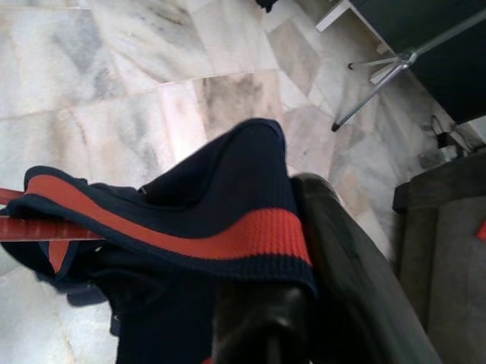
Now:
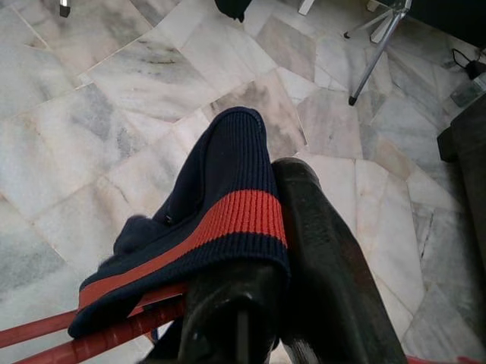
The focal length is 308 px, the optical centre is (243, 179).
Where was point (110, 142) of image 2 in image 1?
[87, 77]
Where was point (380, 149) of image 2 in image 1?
[344, 181]
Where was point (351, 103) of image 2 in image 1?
[333, 129]
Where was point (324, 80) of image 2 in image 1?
[317, 99]
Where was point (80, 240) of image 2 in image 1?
[19, 166]
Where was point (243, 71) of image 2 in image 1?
[245, 60]
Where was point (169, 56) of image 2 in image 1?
[179, 16]
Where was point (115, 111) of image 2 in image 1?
[103, 47]
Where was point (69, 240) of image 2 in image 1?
[6, 161]
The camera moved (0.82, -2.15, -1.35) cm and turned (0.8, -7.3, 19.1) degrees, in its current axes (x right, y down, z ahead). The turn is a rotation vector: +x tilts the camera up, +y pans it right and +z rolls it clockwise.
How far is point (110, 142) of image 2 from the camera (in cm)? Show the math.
In image 1: (87, 77)
Lens distortion: small
Without the rotation = (87, 77) rotated by (-0.8, 7.3, -19.1) degrees = (111, 134)
Shift in y = 134 − 142 = -8 px, too small to triangulate
Depth ≈ 89.1 cm
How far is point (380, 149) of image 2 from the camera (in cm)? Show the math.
In image 1: (344, 181)
Lens distortion: small
Without the rotation = (344, 181) rotated by (-0.8, 7.3, -19.1) degrees = (384, 144)
Shift in y = 144 − 149 = -5 px, too small to triangulate
Depth ≈ 123.3 cm
